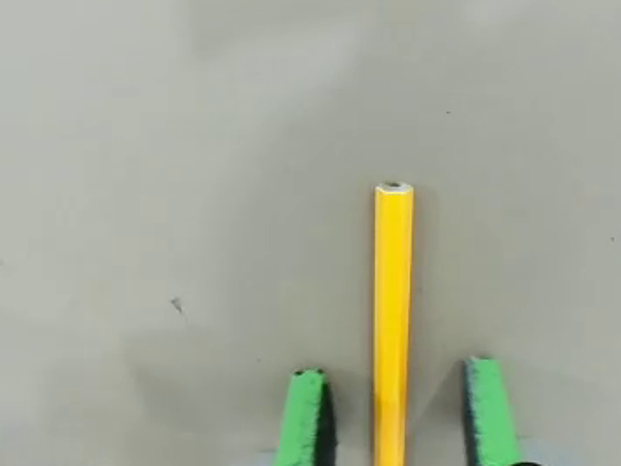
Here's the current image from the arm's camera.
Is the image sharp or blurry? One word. Blurry
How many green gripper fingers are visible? Two green fingers
What depth does the camera see the yellow-orange pencil at pixel [391, 304] at (inches)? Digits only. 5.2
Which object has the greater depth, the spot at pixel [14, 456] or the spot at pixel [440, 166]? spot at pixel [14, 456]
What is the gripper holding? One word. Nothing
